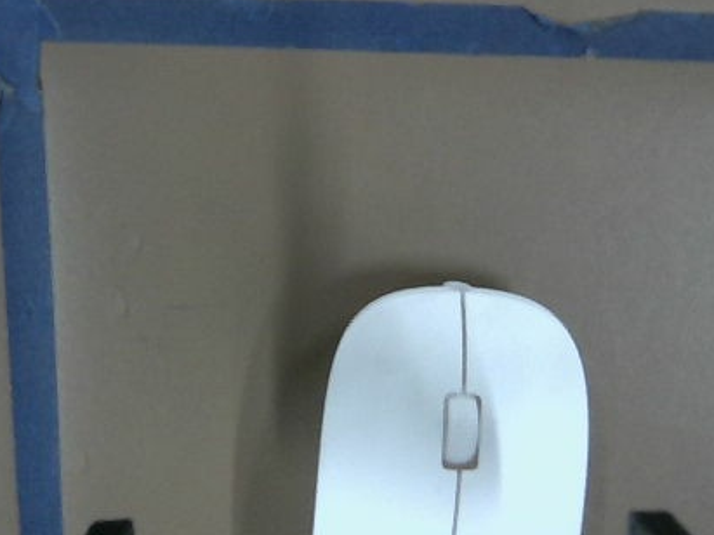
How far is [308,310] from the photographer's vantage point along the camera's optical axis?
0.580 feet

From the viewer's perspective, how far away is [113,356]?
0.577 ft

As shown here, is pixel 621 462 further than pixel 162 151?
Yes

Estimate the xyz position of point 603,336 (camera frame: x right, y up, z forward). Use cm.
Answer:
(5.6, -1.5, 18.5)

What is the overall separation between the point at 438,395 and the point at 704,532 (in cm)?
8.8

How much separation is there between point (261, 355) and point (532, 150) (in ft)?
0.242

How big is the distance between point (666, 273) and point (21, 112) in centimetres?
14.2

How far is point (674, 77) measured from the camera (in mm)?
169

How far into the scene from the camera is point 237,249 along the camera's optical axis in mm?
171

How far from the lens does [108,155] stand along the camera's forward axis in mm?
163

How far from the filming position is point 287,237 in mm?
171

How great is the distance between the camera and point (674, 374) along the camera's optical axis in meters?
0.190

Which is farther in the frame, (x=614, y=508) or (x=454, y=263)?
(x=614, y=508)

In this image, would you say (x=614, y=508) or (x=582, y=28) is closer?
(x=582, y=28)

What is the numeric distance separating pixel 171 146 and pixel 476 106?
6.4 cm

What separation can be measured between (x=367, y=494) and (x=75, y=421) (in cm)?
6.8

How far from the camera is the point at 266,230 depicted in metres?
0.171

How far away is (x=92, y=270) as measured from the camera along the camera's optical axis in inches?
6.68

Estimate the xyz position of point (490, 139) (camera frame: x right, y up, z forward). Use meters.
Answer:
(0.028, 0.027, 0.169)

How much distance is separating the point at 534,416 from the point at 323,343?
4.7 cm

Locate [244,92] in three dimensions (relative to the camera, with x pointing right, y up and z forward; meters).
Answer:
(-0.023, 0.036, 0.162)
